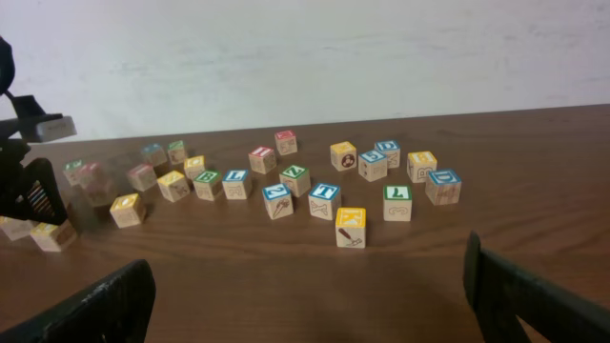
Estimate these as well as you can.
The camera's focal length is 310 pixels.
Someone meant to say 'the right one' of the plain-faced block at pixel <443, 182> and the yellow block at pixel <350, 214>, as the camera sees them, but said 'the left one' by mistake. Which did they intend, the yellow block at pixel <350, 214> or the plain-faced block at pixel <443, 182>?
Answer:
the plain-faced block
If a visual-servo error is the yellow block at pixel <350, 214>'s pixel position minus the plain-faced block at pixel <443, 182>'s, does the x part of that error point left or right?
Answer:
left
